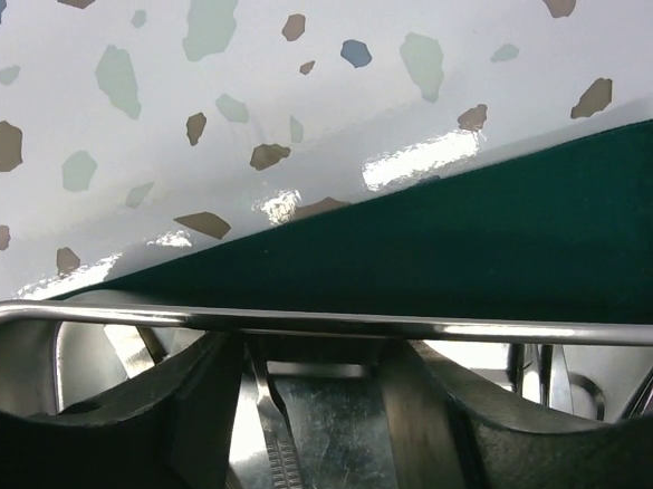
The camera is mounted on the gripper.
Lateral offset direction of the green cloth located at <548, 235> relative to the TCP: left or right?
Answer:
Right
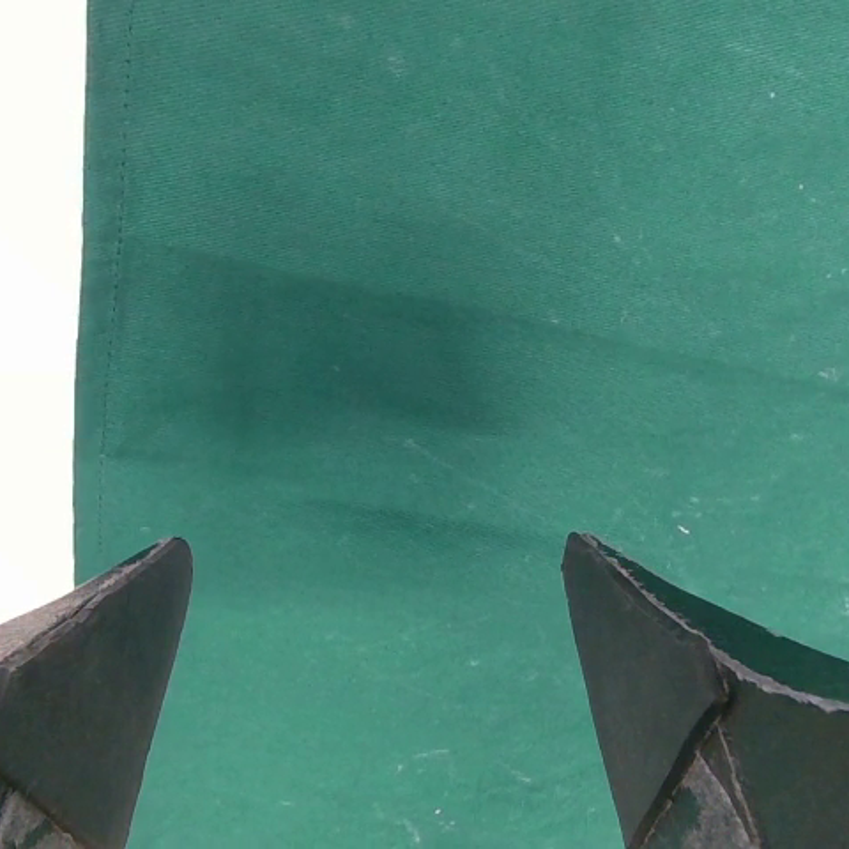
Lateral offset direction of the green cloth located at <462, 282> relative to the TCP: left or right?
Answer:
Right
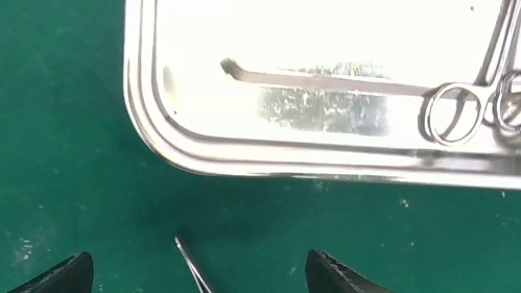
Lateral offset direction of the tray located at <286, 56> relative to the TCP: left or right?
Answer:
Right
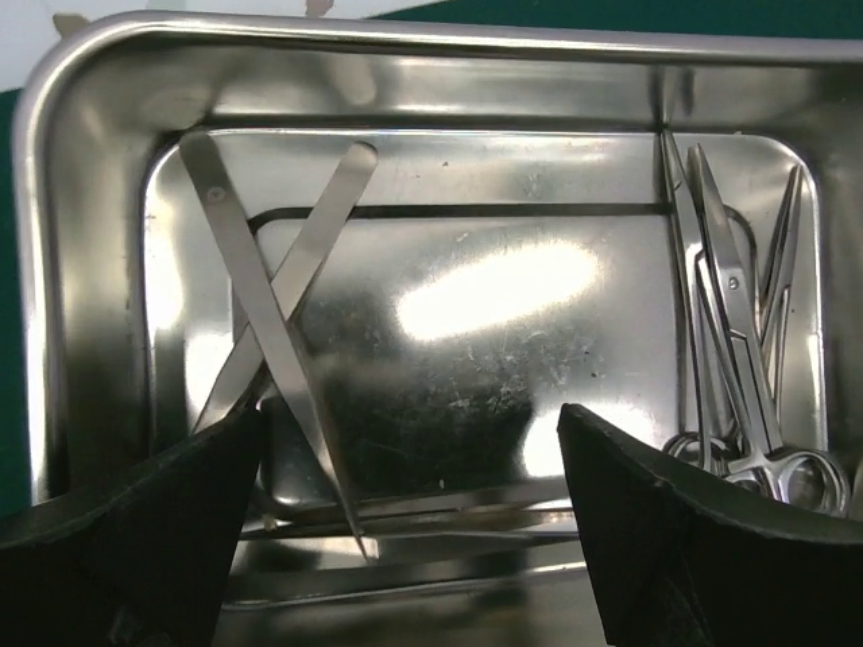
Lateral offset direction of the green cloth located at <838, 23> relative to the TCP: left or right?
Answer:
Right
